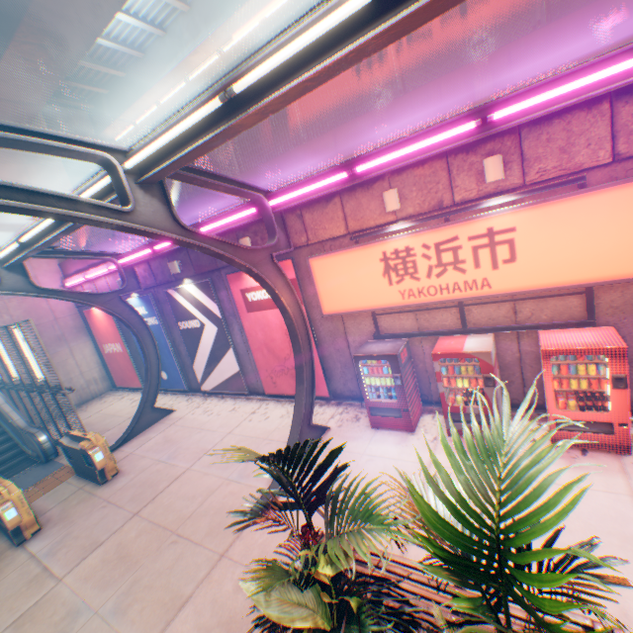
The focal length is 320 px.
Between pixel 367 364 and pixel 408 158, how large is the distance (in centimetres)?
450

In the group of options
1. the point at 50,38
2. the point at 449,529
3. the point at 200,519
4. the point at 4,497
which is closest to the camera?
the point at 449,529

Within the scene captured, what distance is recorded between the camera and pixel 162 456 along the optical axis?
31.0 ft

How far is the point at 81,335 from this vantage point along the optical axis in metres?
16.6

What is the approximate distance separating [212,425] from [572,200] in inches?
427

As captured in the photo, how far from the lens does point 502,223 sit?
19.4ft

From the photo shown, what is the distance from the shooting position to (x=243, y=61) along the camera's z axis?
1808 cm

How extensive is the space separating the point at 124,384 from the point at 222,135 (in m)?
16.5

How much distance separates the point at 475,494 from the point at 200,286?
10444 mm

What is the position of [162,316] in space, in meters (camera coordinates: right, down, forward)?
(-6.33, 0.02, 13.03)

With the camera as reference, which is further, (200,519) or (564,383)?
(200,519)

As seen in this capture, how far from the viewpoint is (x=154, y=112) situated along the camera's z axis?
57.4ft

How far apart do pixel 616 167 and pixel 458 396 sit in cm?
479

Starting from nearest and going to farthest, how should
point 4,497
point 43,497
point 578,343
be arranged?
point 578,343 < point 4,497 < point 43,497

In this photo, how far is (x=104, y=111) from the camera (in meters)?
17.5

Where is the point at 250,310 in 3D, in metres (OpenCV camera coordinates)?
(-2.11, -0.21, 10.15)

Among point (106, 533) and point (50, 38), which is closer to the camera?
point (106, 533)

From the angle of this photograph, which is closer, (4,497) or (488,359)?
(488,359)

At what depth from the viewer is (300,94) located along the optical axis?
339 cm

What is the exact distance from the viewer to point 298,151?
777 cm

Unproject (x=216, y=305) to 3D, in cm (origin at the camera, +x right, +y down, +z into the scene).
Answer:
(-346, -39, 1091)

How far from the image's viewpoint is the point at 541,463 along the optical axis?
1.96 metres

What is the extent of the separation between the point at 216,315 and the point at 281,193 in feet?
17.9
